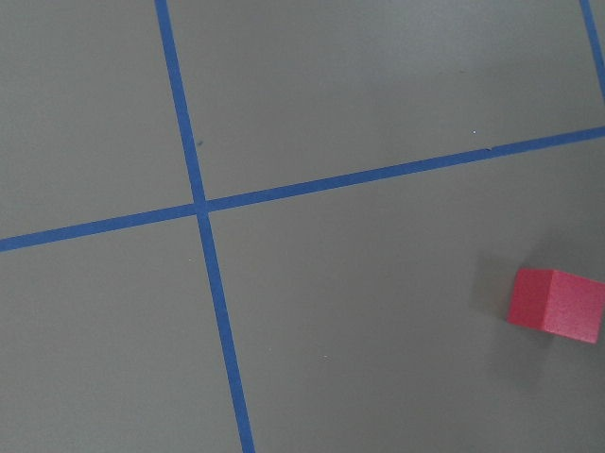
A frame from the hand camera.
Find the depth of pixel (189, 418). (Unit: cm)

Estimated at 36.5 cm.

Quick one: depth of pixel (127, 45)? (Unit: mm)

That's 379 mm.

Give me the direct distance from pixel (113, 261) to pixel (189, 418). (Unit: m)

Best guess: 0.145 m.

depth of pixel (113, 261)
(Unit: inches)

Around 14.4 in.

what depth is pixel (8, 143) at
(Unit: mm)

I'd say 363 mm.

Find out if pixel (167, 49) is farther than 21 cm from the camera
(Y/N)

Y

